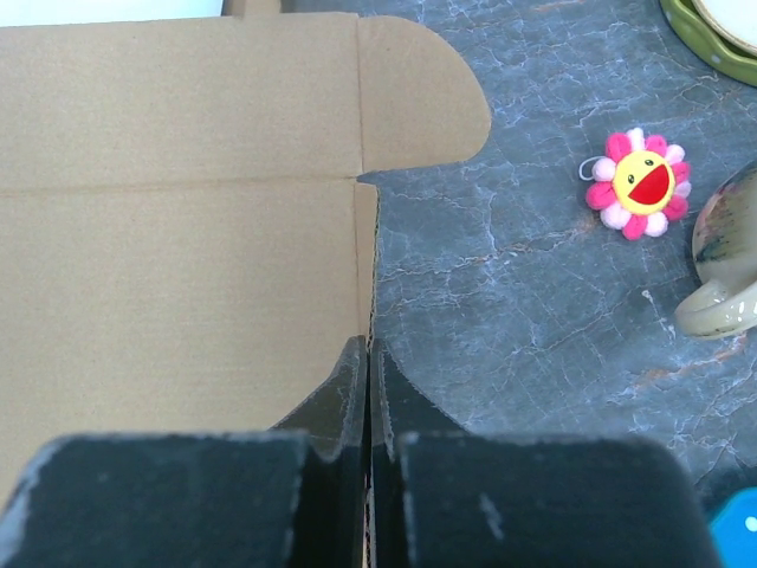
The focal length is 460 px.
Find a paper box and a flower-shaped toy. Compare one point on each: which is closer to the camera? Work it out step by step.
Paper box: at (187, 218), depth ≈ 18.8 cm
Flower-shaped toy: at (640, 192), depth ≈ 28.0 cm
Comparison: 18.8 < 28.0
Answer: paper box
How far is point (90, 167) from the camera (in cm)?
18.9
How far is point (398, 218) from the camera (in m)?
0.295
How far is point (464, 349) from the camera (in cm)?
27.6
